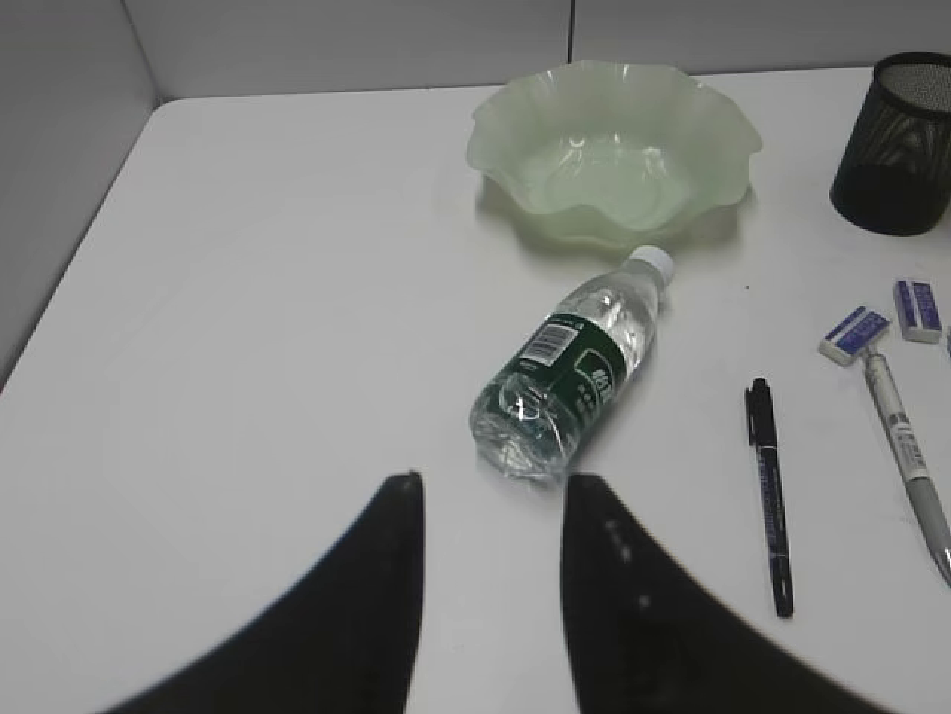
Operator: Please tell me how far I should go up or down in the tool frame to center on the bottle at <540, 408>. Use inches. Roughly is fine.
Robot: For the arm to point straight at the bottle at <540, 408>, its up/down shift in the tool frame is 4 in down.
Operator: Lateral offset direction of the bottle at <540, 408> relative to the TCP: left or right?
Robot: To line up with the bottle at <540, 408>, the gripper must shift right.
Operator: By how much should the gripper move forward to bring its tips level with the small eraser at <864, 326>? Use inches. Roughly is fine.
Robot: Moving straight along its axis, the tool tip reaches the level of the small eraser at <864, 326> after 13 in.
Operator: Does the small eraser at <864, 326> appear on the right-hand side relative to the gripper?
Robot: Yes.
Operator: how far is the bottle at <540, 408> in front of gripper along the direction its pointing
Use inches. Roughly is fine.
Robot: Depth-wise, along the approach, the bottle at <540, 408> lies in front of the fingers by 9 in.
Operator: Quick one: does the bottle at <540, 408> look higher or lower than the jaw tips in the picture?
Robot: In the picture, the bottle at <540, 408> appears higher than the jaw tips.
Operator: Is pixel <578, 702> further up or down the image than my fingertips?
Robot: Pixel <578, 702> is further down in the image.
